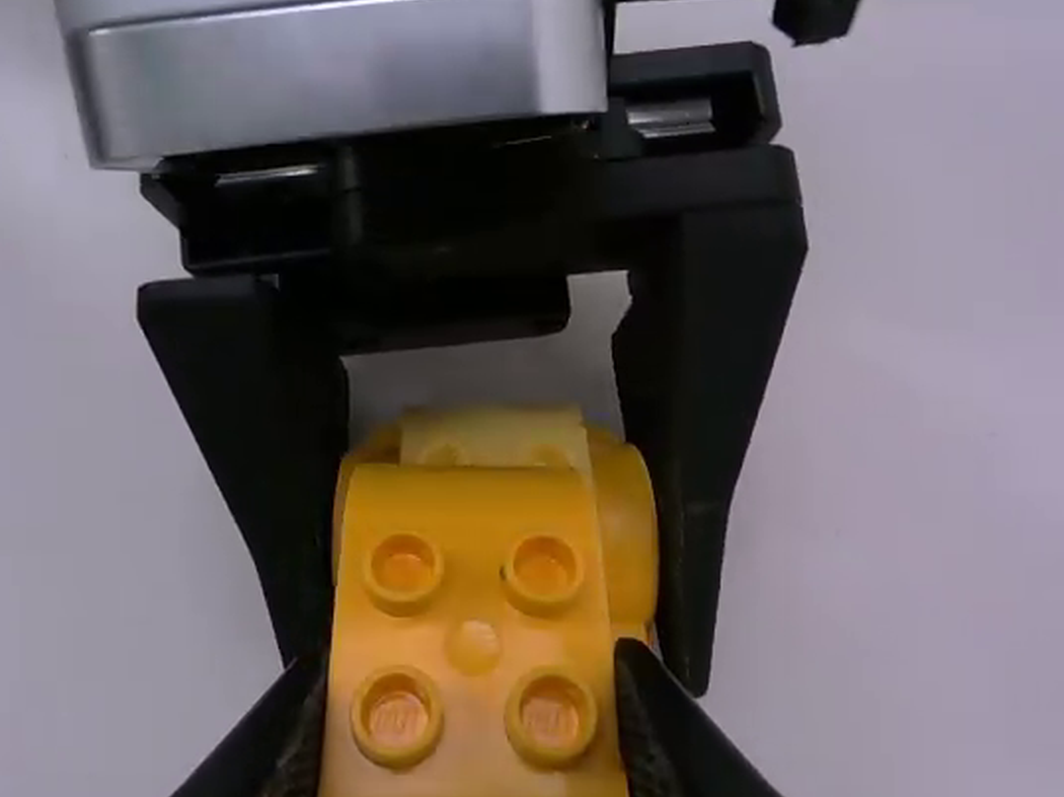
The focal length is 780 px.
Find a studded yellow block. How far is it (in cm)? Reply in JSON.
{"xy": [496, 529], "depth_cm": 9.5}
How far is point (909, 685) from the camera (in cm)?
14.8
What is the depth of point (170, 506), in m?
0.170
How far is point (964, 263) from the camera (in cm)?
21.7
